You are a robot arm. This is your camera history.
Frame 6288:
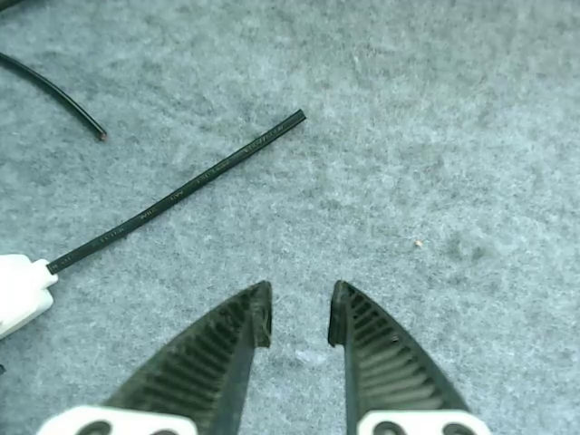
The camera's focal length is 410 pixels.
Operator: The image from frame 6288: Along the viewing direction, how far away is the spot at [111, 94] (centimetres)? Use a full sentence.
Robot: The distance between the camera and the spot at [111, 94] comes out to 18.6 centimeters.
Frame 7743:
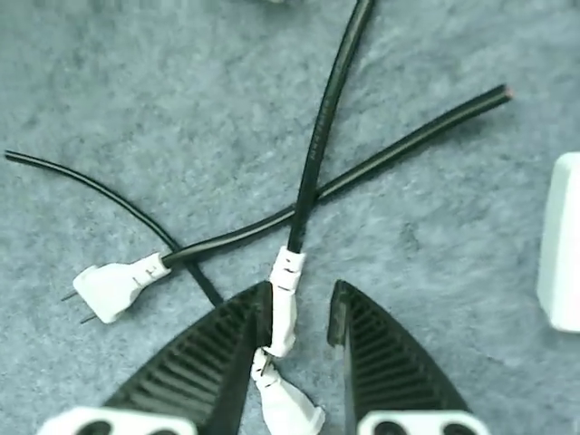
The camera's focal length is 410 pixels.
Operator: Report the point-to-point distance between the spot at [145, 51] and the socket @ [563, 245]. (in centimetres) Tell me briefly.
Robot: Straight-line distance, the spot at [145, 51] to the socket @ [563, 245]: 14.4 centimeters.
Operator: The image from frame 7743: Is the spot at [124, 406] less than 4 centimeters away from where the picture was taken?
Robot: no
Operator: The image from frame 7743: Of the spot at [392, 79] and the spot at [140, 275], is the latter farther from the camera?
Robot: yes
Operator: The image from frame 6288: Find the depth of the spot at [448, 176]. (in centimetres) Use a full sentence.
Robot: The scene depth at the spot at [448, 176] is 19.5 centimeters.
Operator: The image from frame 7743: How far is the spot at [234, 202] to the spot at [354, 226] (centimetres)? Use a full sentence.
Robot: Going straight from the spot at [234, 202] to the spot at [354, 226] covers 4.5 centimeters.
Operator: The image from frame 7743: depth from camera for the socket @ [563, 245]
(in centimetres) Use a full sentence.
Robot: The socket @ [563, 245] has a depth from the camera of 10.7 centimeters.
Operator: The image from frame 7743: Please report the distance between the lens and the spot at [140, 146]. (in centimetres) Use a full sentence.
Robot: The spot at [140, 146] sits 15.5 centimeters from the camera.
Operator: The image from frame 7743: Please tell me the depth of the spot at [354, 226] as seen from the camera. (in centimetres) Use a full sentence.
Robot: The spot at [354, 226] appears at a camera distance of 13.9 centimeters.
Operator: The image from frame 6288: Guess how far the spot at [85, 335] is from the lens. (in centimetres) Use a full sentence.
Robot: The spot at [85, 335] has a depth from the camera of 18.0 centimeters.
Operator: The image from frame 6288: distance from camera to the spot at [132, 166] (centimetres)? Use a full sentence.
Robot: From the lens, the spot at [132, 166] is about 18.5 centimeters away.
